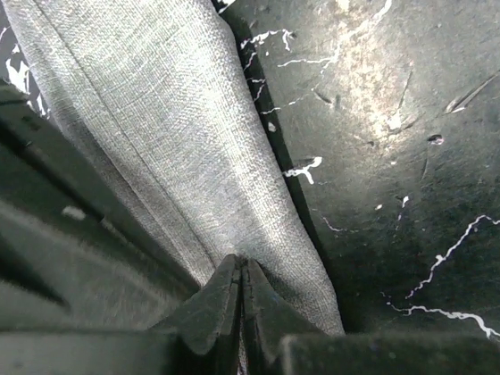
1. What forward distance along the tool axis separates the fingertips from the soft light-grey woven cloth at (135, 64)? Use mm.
61
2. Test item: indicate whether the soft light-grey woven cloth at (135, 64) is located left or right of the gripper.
left
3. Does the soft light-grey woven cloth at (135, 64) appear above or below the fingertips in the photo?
above
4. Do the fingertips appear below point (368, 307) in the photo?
no
